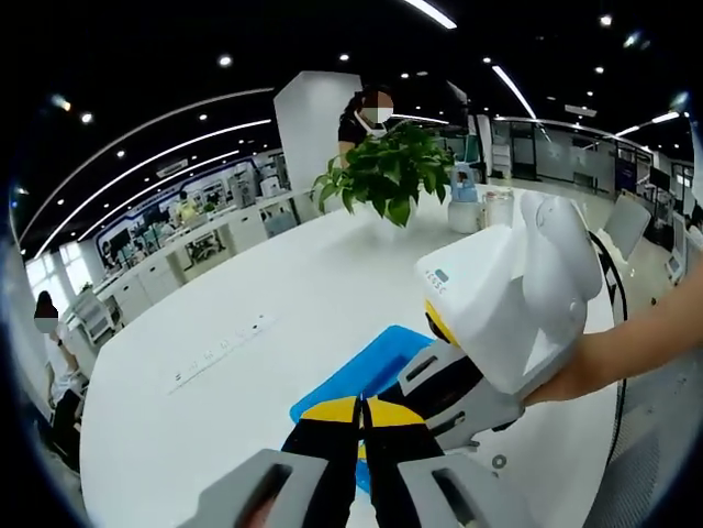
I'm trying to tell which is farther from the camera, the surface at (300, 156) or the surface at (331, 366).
the surface at (300, 156)
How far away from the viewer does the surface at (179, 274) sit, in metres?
2.074 m
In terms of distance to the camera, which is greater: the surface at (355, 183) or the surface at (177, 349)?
the surface at (355, 183)
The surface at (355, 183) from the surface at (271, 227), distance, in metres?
3.121 m
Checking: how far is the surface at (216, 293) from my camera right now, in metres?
0.593 m
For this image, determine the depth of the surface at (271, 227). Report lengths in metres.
3.281 m
